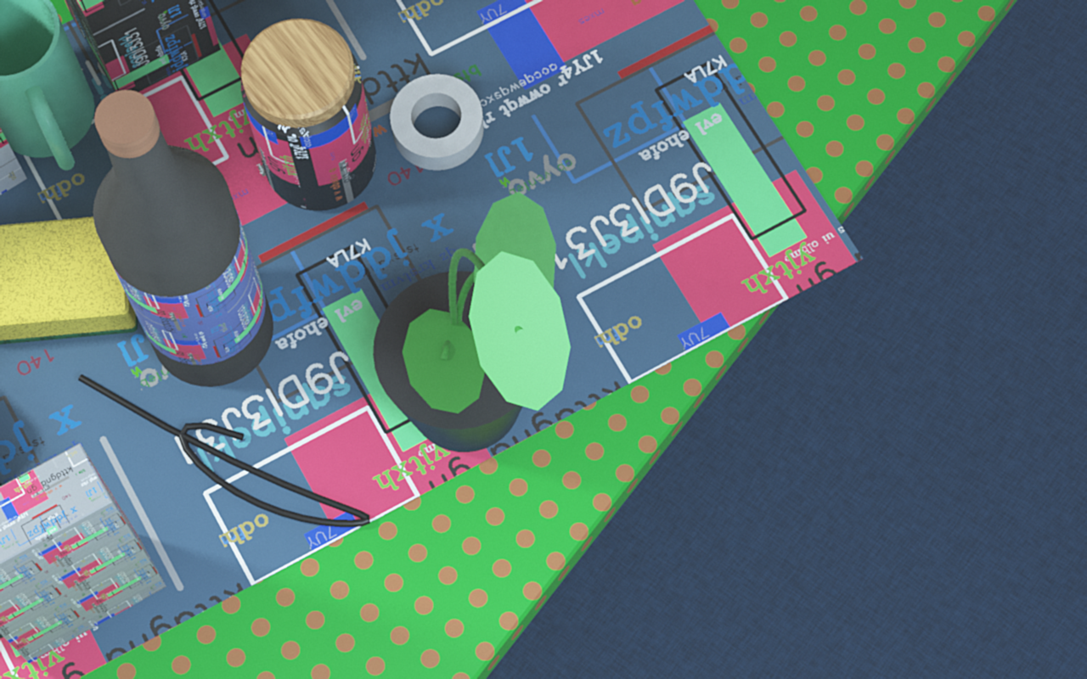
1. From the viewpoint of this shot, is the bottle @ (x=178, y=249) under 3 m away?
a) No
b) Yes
b
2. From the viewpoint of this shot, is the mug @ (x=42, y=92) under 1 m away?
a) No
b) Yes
a
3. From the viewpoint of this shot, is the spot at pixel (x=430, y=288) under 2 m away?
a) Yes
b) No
a
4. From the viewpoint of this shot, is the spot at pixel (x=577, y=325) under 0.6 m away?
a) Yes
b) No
b
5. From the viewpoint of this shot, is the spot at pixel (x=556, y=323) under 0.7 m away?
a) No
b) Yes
a
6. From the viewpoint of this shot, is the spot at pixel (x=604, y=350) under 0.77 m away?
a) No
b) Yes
a
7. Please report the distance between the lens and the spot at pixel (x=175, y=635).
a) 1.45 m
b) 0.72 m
a
